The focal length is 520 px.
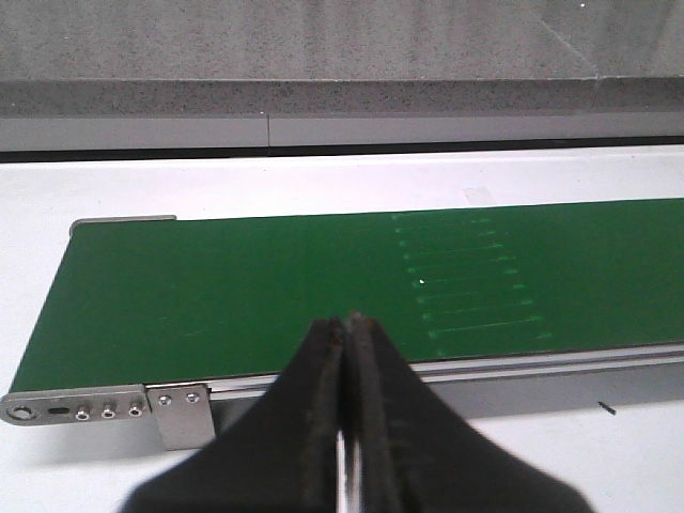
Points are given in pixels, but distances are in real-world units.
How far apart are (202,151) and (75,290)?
284 millimetres

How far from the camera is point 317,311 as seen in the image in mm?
350

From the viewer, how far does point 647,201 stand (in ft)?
1.510

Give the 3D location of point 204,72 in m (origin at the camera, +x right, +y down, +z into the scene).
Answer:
(-0.144, -0.167, 0.549)

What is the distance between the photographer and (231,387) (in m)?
0.312

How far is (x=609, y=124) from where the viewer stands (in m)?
0.651

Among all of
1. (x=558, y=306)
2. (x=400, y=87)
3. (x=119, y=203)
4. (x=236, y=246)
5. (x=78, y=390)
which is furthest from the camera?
(x=400, y=87)

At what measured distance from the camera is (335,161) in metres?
0.613

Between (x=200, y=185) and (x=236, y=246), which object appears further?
(x=200, y=185)

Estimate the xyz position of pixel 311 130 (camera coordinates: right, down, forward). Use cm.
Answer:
(-3.6, -11.7, 60.3)

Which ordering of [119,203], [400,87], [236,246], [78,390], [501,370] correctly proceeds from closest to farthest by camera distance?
[78,390]
[501,370]
[236,246]
[119,203]
[400,87]

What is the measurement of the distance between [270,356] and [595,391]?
0.248 metres

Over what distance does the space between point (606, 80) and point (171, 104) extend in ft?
1.573

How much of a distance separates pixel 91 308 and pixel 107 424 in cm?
8.0

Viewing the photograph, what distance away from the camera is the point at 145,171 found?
577 mm

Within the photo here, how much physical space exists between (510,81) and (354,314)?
0.379 meters

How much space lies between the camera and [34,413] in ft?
0.968

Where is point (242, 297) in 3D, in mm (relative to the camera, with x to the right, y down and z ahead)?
(-69, 44, 357)

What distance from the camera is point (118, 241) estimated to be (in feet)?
1.293

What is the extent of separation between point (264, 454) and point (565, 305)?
1.116 feet

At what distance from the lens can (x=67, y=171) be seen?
569 millimetres

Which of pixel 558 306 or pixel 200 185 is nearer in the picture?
pixel 558 306

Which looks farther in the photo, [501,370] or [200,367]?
[501,370]
